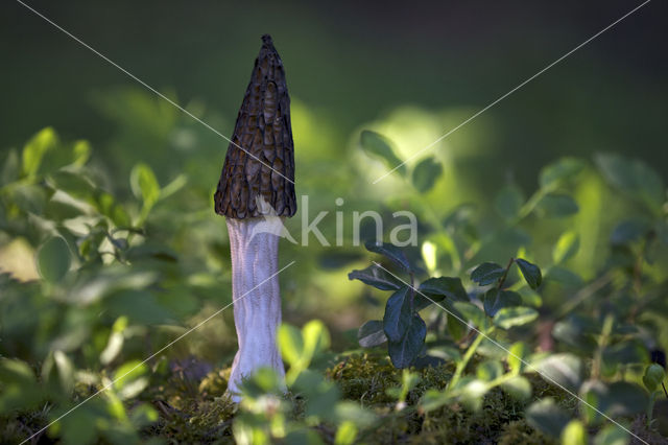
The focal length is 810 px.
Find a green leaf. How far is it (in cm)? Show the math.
Position in the image: (634, 179)
Endpoints: (596, 156), (665, 200)
Size in the image = sqrt((665 - 596)**2 + (200 - 156)**2) = 82 px
True size ~ 3.4 cm
Distance = focal length * true size / size in the image = 810 * 3.4 / 82 = 33.6 cm
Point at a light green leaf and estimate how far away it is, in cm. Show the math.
Position in the image: (38, 149)
Endpoints: (24, 173), (50, 127)
Size in the image = sqrt((50 - 24)**2 + (173 - 127)**2) = 53 px
True size ~ 2.0 cm
Distance = focal length * true size / size in the image = 810 * 2.0 / 53 = 30.6 cm
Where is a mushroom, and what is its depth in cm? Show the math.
Position in the image: (258, 213)
Endpoints: (239, 398), (267, 34)
Size in the image = sqrt((267 - 239)**2 + (398 - 34)**2) = 365 px
True size ~ 12.7 cm
Distance = focal length * true size / size in the image = 810 * 12.7 / 365 = 28.2 cm
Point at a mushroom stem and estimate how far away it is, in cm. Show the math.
Position in the image: (256, 296)
Endpoints: (239, 400), (256, 218)
Size in the image = sqrt((256 - 239)**2 + (400 - 218)**2) = 183 px
True size ~ 6.5 cm
Distance = focal length * true size / size in the image = 810 * 6.5 / 183 = 28.8 cm
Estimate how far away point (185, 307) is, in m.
0.29
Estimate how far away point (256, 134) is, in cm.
27.9
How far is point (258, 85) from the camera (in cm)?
28.1
